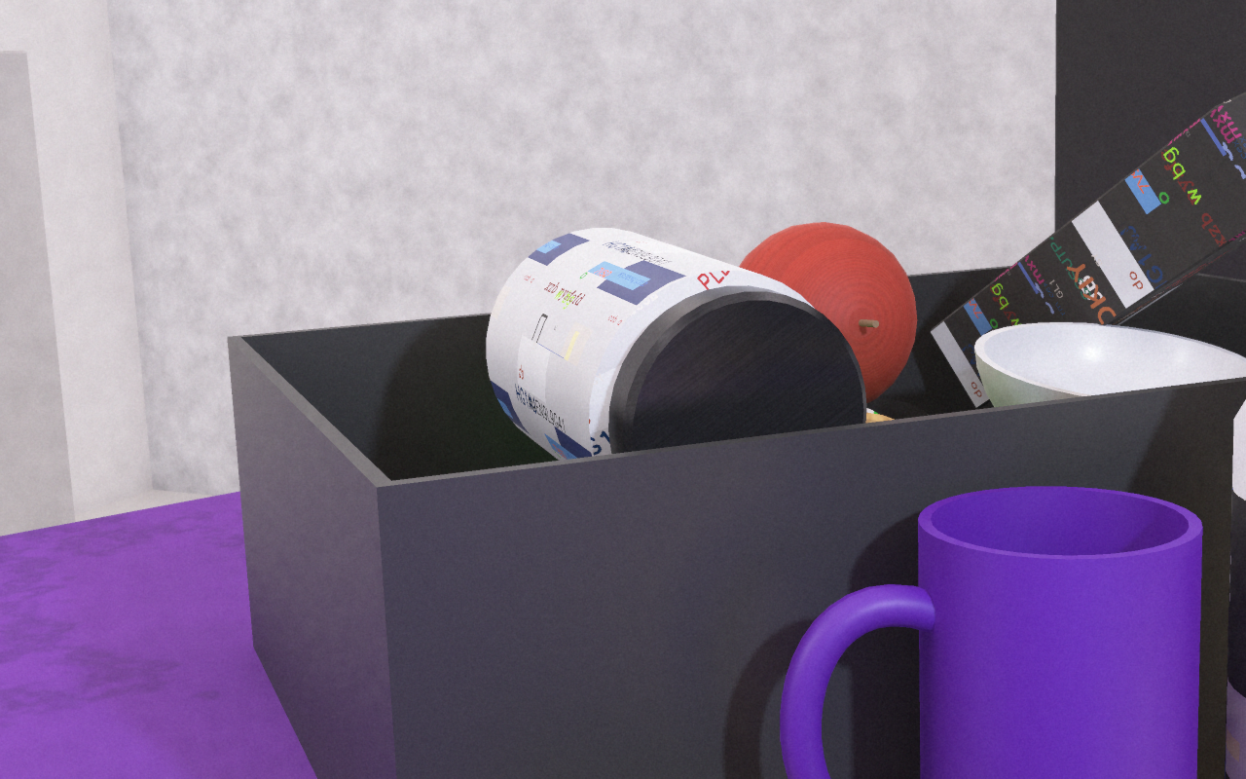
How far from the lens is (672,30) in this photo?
3301 mm

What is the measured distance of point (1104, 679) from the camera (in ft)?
1.26

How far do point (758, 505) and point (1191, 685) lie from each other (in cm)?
11.0

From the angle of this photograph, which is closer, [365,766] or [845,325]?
[365,766]

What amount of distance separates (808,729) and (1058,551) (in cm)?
8.8

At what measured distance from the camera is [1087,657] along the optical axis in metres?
0.38

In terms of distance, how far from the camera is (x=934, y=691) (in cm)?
41.0

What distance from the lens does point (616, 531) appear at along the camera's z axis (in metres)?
0.42

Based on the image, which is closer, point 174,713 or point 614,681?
point 614,681

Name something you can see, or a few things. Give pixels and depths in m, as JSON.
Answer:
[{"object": "jar", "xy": [660, 350], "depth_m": 0.438}]

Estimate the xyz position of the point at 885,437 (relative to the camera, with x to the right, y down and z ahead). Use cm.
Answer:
(6.7, 1.2, 43.8)

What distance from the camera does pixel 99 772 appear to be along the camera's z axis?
0.54 m

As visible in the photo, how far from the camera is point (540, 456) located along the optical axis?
0.68 m

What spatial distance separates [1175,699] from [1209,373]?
229 millimetres

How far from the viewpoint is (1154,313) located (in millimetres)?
720

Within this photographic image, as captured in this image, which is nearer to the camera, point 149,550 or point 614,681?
point 614,681

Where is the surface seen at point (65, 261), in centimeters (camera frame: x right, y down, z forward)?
(-125.5, -28.8, 386.5)

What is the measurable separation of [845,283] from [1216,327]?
0.18 m
